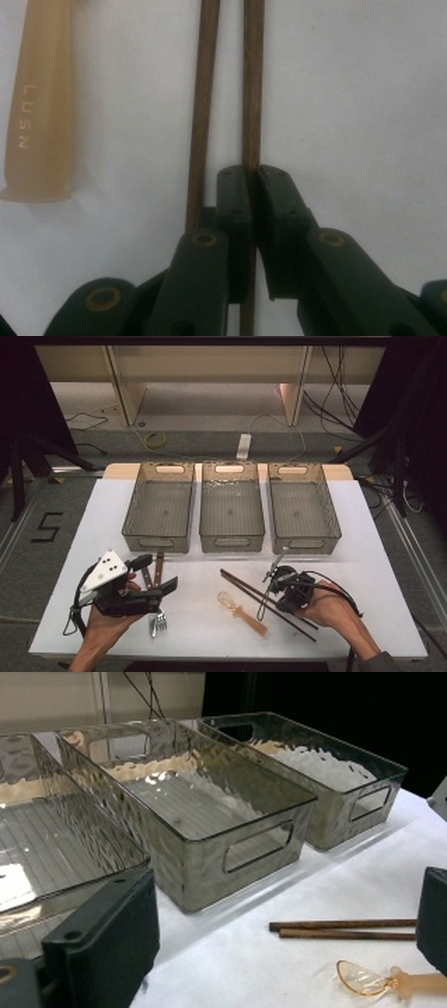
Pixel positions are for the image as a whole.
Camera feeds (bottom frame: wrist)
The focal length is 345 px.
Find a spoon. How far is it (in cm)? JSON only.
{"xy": [368, 980], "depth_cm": 26.5}
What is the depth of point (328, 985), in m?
0.256
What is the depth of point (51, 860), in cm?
31.8
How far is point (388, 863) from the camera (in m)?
0.401
